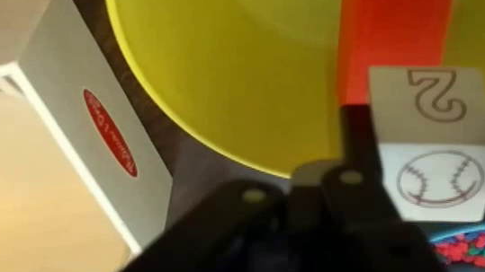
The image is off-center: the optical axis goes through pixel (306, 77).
1. Could you estimate the x, y, z coordinates of the baseball relative to the camera? I'd like them in centimeters, and the axes are x right, y down, z forward.
[3.1, 2.3, 15.4]
